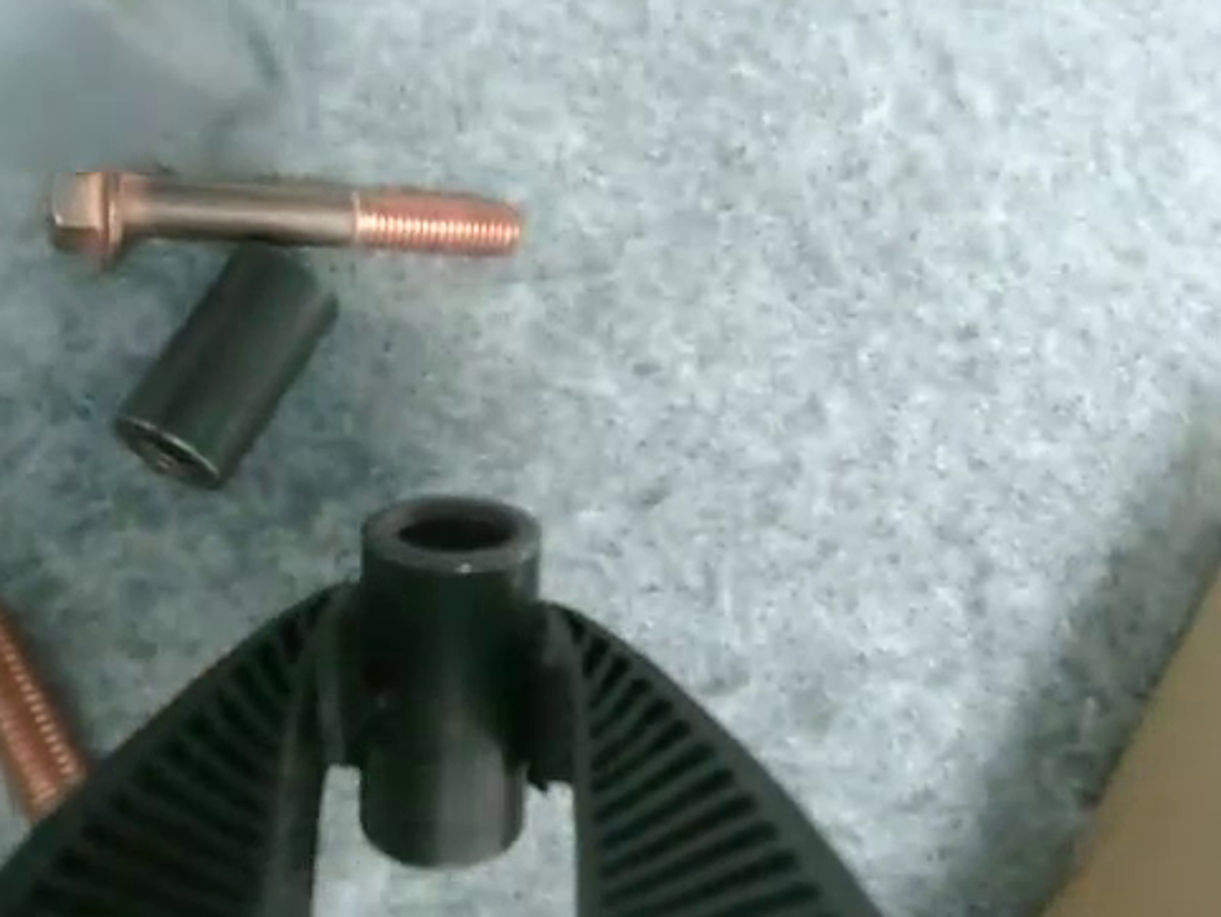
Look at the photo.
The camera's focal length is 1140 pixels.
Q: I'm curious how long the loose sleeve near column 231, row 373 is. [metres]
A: That's around 0.038 metres.
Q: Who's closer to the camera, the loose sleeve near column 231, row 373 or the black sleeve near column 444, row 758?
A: Pretty sure it's the black sleeve.
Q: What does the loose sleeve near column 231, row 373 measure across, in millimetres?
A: Probably around 18 millimetres.
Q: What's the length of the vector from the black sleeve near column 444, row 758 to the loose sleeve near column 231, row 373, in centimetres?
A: Looks like 6.9 centimetres.
